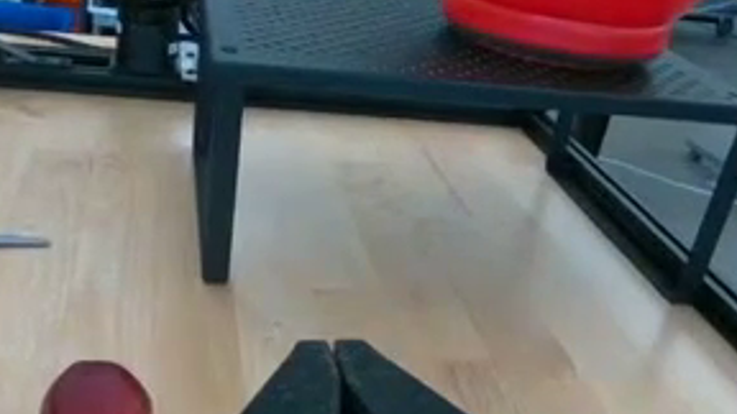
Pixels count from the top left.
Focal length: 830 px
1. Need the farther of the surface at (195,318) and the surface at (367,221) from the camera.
The surface at (367,221).
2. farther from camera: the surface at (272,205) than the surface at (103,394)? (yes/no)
Yes.
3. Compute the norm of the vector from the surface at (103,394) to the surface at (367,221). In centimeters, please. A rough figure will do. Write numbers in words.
Thirty centimetres.
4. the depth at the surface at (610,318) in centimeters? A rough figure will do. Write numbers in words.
Fifty-four centimetres.
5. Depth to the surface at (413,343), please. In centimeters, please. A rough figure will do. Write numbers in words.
Forty-seven centimetres.
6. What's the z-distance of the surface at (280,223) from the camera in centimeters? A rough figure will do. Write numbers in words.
Fifty-seven centimetres.
